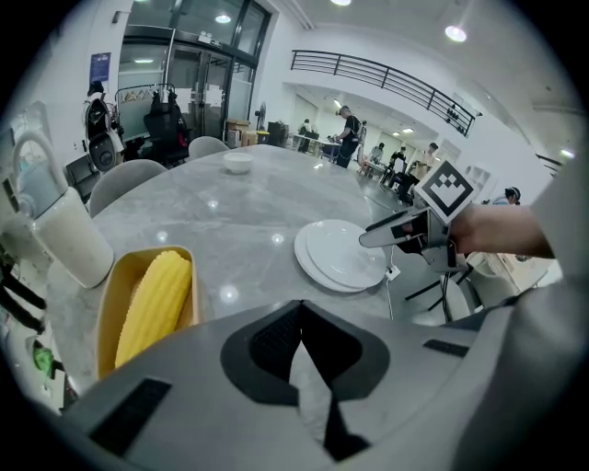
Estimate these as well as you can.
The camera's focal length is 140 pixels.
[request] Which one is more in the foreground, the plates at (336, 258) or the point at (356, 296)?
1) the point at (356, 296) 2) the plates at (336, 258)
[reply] 1
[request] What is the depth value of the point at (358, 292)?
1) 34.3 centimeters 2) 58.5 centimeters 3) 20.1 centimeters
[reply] 3
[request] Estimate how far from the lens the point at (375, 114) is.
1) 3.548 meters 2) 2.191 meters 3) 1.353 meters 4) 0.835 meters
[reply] 1
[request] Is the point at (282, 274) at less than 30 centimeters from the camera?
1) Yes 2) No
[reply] 1
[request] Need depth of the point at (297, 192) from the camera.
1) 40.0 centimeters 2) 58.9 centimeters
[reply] 1
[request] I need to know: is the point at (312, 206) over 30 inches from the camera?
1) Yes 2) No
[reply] 2
